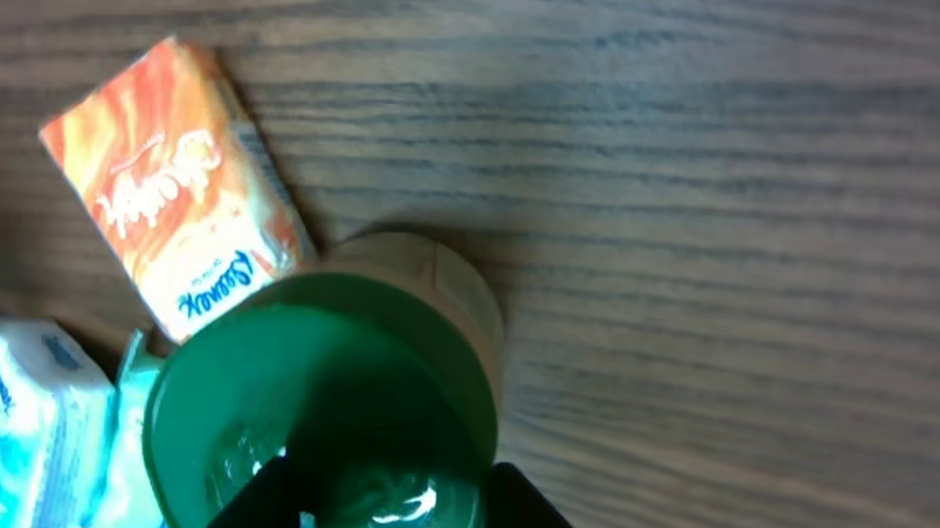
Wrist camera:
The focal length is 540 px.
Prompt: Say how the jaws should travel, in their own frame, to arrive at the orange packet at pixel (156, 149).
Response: Left 6.9 cm, then up 4.7 cm, then forward 7.6 cm.

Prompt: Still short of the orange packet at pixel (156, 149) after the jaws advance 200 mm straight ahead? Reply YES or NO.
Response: NO.

